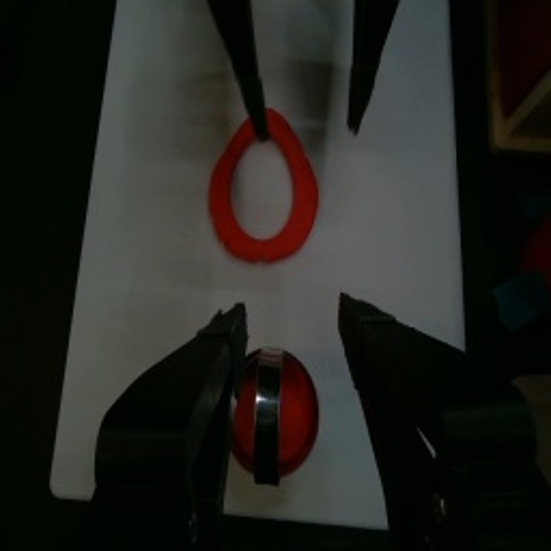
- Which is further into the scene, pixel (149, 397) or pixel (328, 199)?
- Pixel (328, 199).
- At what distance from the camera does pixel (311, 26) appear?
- 27.7 centimetres.
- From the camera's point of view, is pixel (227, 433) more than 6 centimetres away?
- Yes.
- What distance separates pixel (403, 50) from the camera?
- 27.3 centimetres.
